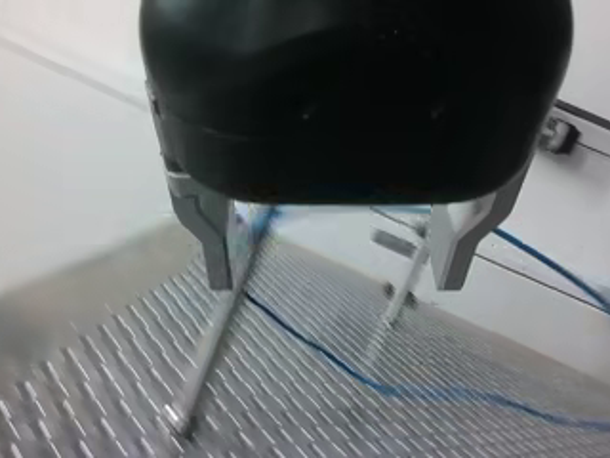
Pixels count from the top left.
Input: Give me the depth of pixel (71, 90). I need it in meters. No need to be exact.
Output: About 1.21 meters
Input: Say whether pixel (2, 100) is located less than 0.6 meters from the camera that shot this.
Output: No
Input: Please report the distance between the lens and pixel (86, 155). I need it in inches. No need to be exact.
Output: About 42 inches
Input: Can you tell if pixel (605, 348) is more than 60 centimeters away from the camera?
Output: Yes
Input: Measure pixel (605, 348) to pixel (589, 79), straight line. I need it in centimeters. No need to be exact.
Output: About 59 centimeters
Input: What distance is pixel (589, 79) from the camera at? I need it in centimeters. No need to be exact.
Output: About 130 centimeters
